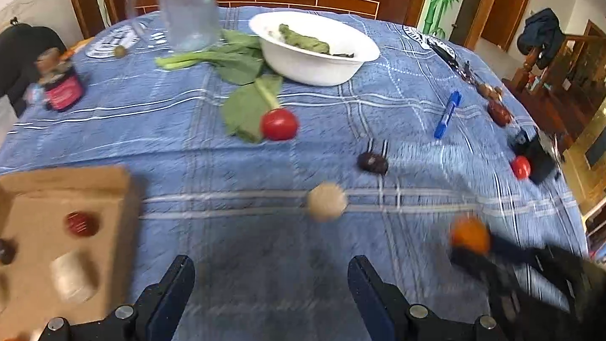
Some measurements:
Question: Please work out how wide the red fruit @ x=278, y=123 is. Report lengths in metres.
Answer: Approx. 0.032 m.

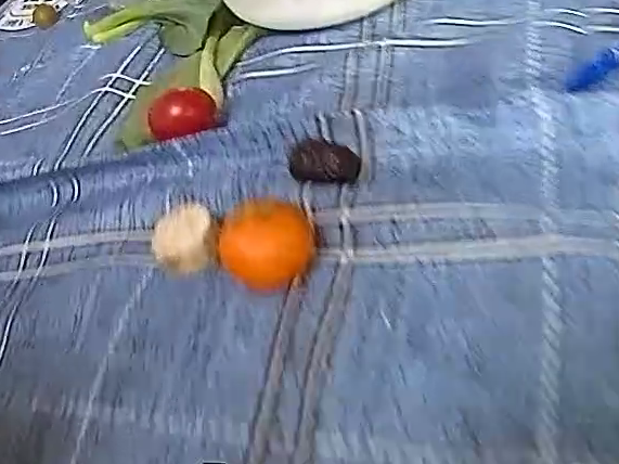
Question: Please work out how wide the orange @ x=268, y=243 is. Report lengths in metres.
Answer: Approx. 0.034 m.

